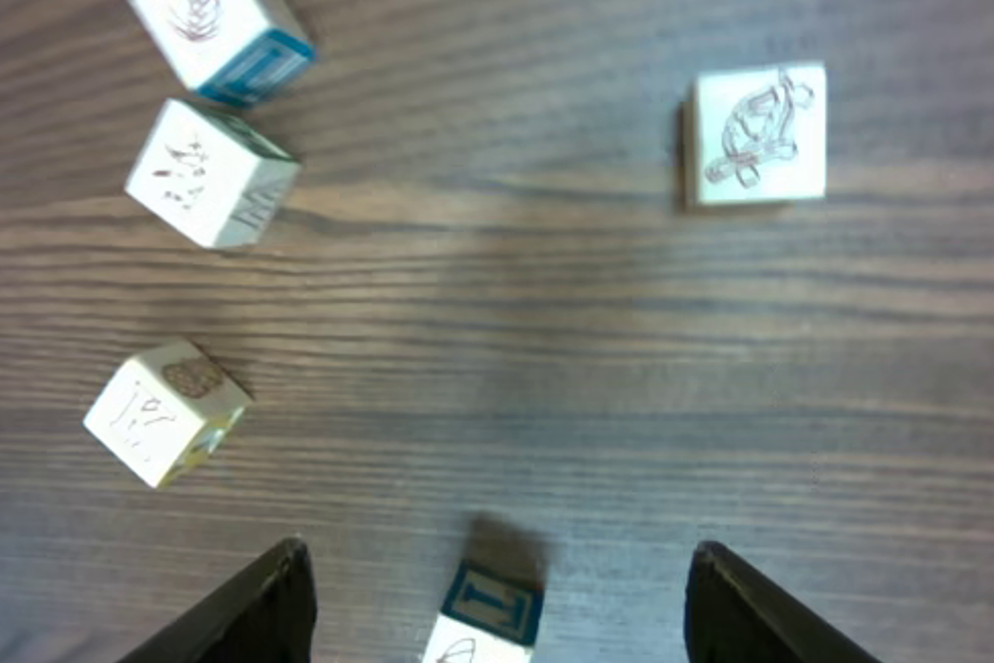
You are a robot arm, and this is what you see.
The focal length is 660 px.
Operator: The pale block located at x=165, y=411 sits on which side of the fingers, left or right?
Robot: left
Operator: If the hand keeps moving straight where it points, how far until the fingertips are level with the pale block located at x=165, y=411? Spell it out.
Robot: four inches
